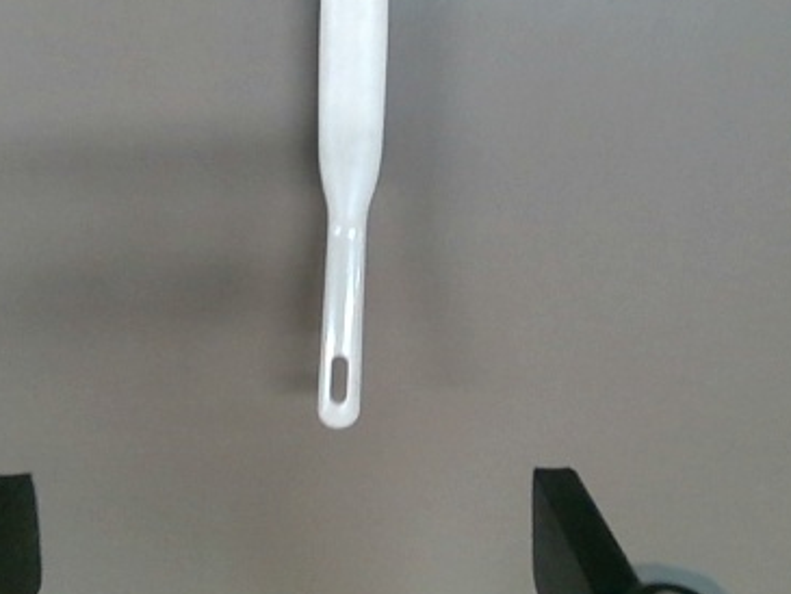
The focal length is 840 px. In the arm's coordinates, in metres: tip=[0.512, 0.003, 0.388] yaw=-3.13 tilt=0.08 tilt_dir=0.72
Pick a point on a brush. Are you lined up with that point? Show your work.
Brush: at (347, 155)
Going straight down, the gripper lands at: (354, 179)
Offset right in the image ≈ -0.004 m
Offset up in the image ≈ 0.015 m
Image right, in the arm's axes = (cos(yaw), sin(yaw)) = (cos(-3.13), sin(-3.13)) = (-1.000, -0.012)
Image up, in the arm's axes = (-sin(yaw), cos(yaw)) = (0.012, -1.000)
Move = offset right × image right + offset up × image up = -0.004 × (-1.000, -0.012) + 0.015 × (0.012, -1.000) = (0.004, -0.015) m
Goal = tip + move = (0.512, 0.003) + (0.004, -0.015) = (0.516, -0.012) m
Length of the move = √(0.004² + (-0.015)²) = 0.016 m
Lined up (within 0.02 m)? 0.016 < 0.02, so yes
